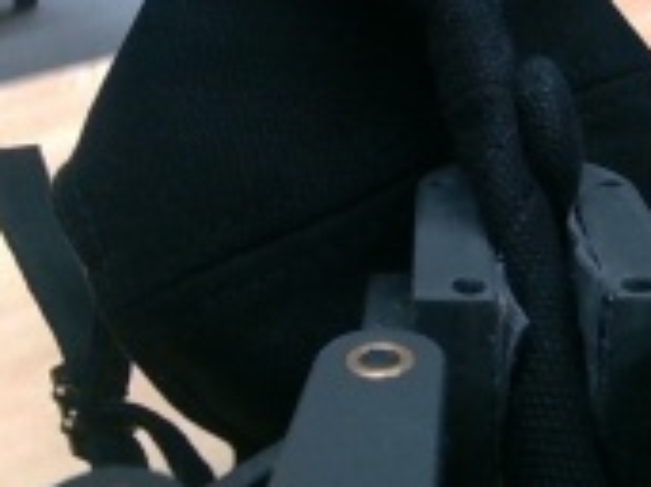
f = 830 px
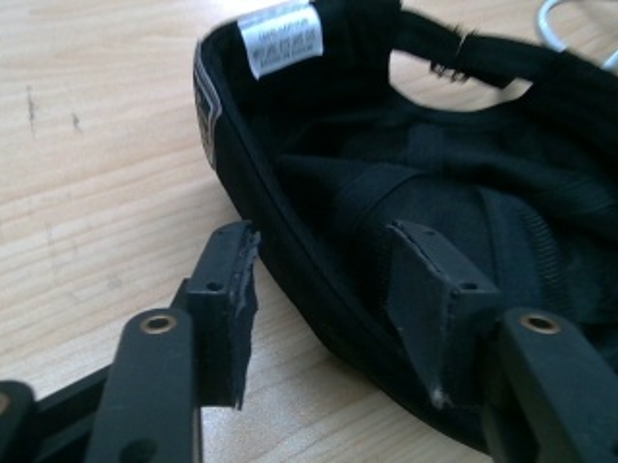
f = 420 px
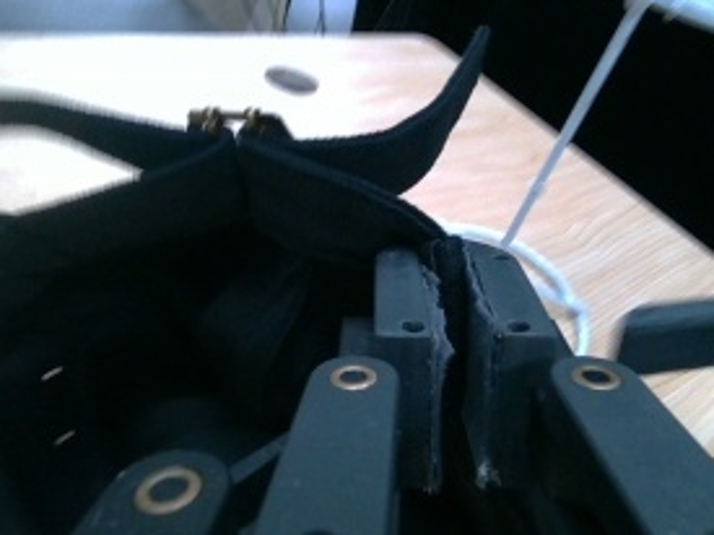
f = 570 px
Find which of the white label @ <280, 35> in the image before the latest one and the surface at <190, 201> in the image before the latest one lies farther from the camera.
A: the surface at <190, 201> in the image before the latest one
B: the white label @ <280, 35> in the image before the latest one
A
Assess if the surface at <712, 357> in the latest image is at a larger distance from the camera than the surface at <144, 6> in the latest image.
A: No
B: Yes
A
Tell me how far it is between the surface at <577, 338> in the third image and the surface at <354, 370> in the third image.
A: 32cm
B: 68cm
A
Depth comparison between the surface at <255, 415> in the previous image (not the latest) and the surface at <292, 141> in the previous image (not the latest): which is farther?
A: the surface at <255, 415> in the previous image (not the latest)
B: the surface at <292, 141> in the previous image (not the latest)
B
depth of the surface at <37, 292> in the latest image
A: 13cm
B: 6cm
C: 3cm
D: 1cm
A
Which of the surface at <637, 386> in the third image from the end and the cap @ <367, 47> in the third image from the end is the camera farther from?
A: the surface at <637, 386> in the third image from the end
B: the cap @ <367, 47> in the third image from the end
B
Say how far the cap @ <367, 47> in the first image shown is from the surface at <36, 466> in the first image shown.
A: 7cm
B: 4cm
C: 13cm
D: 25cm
D
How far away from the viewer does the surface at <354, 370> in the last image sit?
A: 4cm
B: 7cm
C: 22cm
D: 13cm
B
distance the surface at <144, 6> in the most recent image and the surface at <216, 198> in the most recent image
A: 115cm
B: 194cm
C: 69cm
B
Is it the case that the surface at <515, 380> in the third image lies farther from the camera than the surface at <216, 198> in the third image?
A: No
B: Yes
A
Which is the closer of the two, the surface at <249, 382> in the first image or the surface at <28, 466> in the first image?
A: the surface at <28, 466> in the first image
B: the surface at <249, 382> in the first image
B
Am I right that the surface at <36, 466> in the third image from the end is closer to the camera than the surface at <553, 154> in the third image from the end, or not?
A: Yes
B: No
B
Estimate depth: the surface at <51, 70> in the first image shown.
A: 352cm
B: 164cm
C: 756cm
B
